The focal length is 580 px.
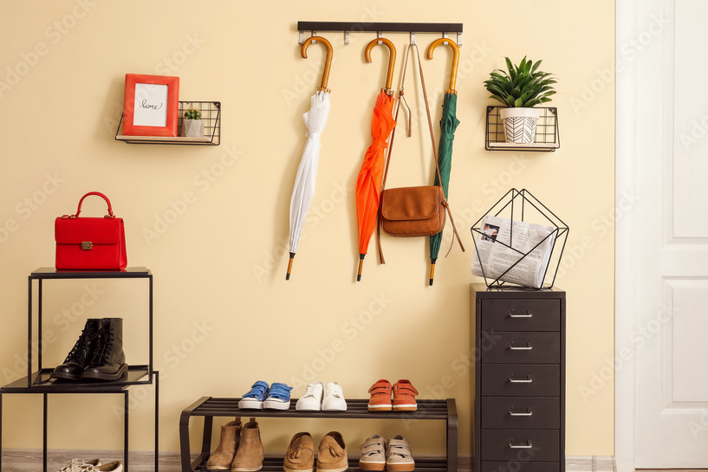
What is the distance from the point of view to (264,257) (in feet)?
8.05

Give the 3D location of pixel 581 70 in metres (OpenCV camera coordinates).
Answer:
(0.94, -0.68, 2.33)

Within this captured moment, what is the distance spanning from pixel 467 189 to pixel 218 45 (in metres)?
1.20

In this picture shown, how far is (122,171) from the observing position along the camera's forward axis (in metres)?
2.47

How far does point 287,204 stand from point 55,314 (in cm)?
108

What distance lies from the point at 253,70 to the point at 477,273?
1.24 metres

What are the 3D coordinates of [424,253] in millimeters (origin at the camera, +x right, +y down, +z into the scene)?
(293, 72, 2404)

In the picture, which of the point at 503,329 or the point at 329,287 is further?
the point at 329,287

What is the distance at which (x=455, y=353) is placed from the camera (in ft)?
7.86

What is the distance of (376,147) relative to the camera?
236cm

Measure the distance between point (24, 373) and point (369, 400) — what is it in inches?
58.0

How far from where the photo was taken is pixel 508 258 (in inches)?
81.6

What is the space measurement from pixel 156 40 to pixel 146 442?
1.68 m

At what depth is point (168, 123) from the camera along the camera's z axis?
237 cm

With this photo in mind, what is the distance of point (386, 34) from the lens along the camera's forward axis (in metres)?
2.40

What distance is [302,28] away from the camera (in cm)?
240

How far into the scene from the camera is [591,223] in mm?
2339

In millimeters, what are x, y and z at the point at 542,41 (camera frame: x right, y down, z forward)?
(776, -804, 2348)

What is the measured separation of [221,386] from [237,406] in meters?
0.23

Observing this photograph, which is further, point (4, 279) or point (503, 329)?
point (4, 279)

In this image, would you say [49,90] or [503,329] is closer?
[503,329]
